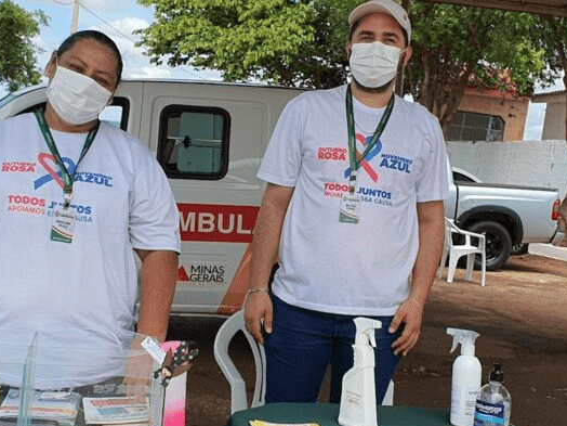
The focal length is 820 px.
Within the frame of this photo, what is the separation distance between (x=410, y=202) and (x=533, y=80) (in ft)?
61.0

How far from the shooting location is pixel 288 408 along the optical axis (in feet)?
8.22

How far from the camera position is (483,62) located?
20669mm

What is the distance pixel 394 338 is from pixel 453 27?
15.8m

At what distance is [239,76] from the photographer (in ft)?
81.6

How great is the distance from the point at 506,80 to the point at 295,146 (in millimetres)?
23016

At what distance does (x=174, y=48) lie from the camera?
27118mm

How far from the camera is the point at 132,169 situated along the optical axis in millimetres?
2425

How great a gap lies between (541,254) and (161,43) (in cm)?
1534

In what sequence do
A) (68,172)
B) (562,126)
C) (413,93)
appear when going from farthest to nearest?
(562,126), (413,93), (68,172)

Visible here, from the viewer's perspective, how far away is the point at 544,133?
35204 millimetres

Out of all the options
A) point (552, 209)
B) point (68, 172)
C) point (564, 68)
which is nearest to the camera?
point (68, 172)

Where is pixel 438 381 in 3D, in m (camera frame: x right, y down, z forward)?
(1.16, 1.27, 6.28)

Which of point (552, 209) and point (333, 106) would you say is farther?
point (552, 209)

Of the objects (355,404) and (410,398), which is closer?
(355,404)

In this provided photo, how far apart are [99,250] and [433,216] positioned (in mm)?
1197

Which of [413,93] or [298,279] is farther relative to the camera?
[413,93]

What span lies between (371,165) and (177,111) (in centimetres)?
351

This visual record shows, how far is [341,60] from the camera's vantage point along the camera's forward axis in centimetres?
2457

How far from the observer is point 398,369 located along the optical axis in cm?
651

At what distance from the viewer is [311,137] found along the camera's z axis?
277cm

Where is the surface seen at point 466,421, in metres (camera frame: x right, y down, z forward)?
(0.53, 0.60, 2.41)

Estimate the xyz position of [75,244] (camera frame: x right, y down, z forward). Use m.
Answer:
(-0.58, 0.09, 2.26)
